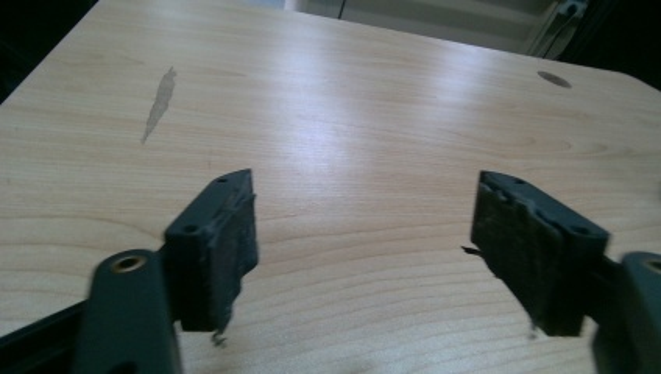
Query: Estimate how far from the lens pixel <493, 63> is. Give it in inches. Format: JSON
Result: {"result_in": 17.9}
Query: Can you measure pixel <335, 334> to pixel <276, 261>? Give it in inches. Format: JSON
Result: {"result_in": 1.5}
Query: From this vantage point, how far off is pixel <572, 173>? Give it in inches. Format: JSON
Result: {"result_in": 10.7}
